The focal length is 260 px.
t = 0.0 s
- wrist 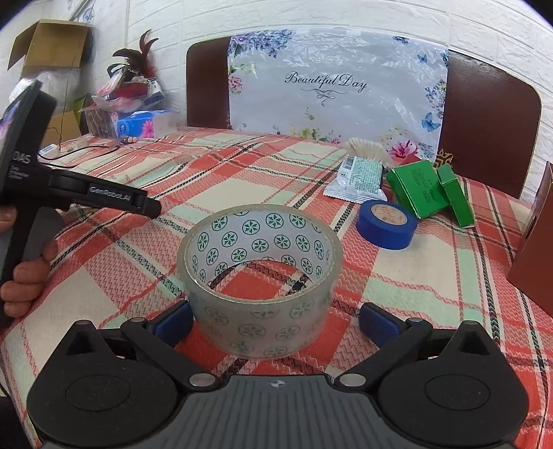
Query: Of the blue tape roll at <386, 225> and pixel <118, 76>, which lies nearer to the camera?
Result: Closer: the blue tape roll at <386, 225>
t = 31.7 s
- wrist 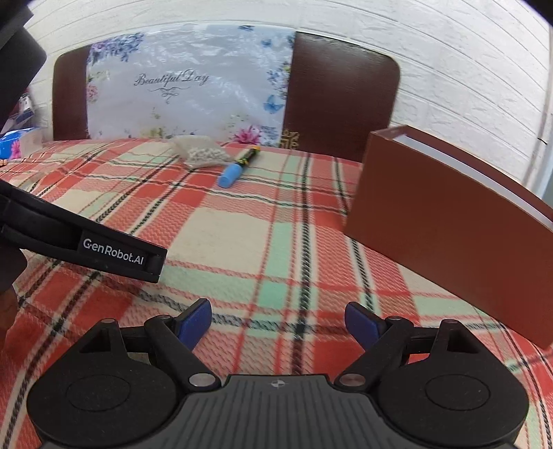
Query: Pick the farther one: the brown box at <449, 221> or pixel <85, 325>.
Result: The brown box at <449, 221> lies farther out.
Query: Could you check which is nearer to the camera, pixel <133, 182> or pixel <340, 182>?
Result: Pixel <133, 182> is closer to the camera.
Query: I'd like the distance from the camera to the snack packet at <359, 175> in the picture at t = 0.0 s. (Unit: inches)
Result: I'd say 10.3 inches.
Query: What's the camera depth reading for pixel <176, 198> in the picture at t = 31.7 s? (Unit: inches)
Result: Looks like 9.9 inches.
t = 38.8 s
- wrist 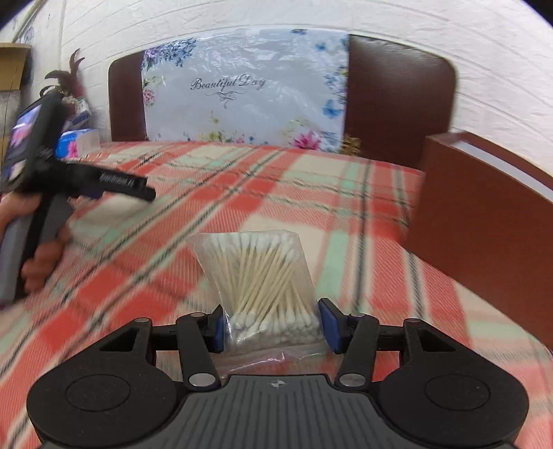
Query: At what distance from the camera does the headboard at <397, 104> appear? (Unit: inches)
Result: About 14.6 inches from the camera.
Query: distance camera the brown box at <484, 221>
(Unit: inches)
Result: Roughly 5.6 inches from the viewpoint.
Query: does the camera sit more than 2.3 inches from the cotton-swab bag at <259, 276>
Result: yes
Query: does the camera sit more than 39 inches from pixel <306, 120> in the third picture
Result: no
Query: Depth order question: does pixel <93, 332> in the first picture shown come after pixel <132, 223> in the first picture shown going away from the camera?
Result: no
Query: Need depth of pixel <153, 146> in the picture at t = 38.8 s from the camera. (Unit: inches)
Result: Looks like 18.5 inches.
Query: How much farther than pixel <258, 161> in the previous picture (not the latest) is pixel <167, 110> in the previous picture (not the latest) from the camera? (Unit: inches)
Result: 2.4 inches behind.
